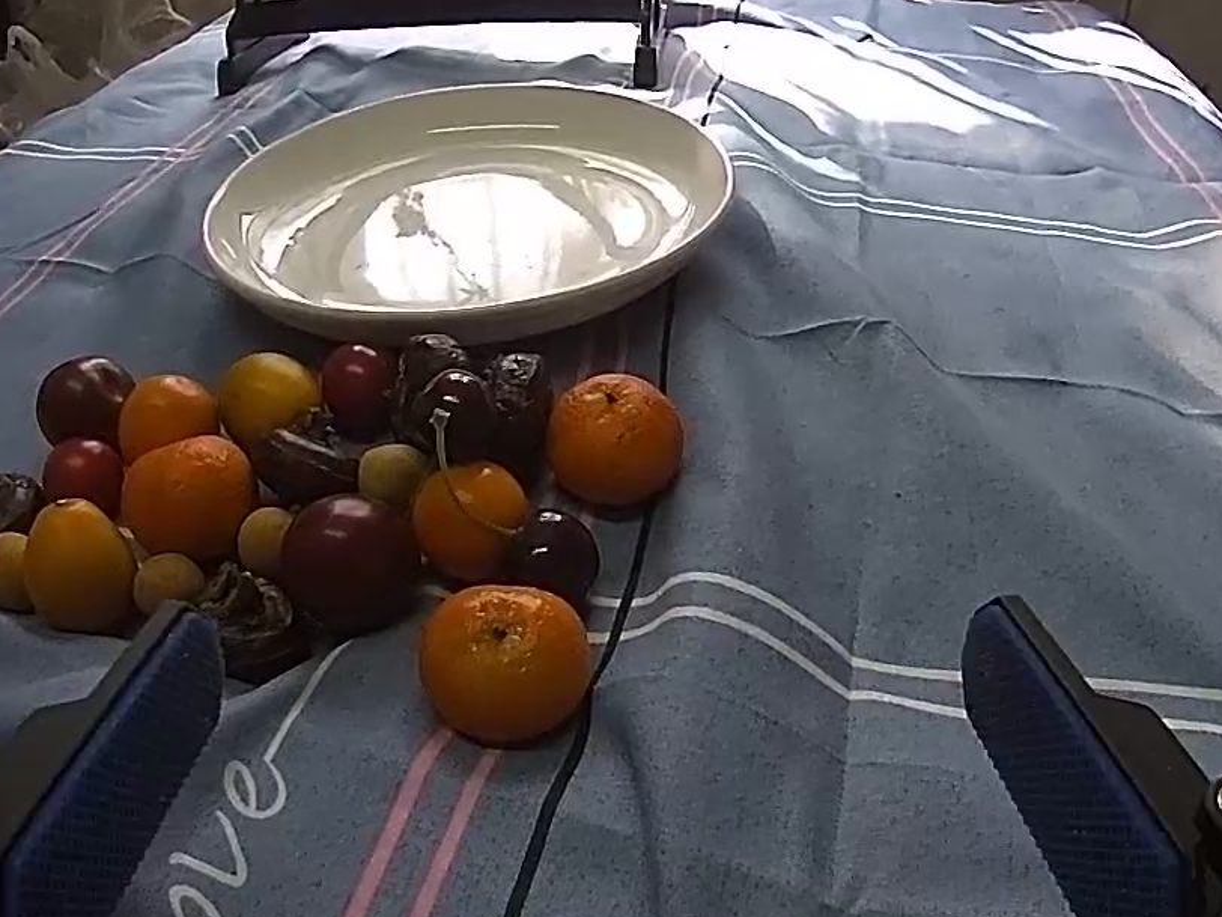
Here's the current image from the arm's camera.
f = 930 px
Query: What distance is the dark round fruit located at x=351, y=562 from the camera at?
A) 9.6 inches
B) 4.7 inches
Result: A
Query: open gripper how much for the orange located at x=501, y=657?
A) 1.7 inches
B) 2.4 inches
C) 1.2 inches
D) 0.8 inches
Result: A
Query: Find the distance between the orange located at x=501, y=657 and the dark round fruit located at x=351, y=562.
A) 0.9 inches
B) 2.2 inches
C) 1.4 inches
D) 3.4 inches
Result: B
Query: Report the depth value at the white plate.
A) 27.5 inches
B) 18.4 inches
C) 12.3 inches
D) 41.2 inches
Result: B
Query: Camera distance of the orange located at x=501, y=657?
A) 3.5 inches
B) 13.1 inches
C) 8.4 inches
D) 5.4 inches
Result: C
